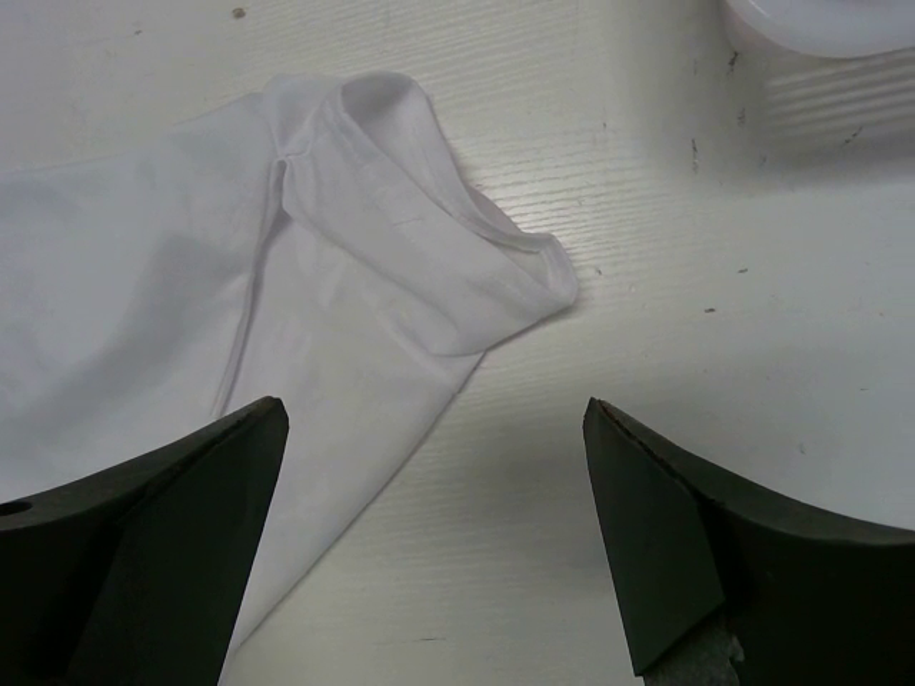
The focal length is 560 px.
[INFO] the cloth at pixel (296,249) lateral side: left
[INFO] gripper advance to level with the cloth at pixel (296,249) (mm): 131
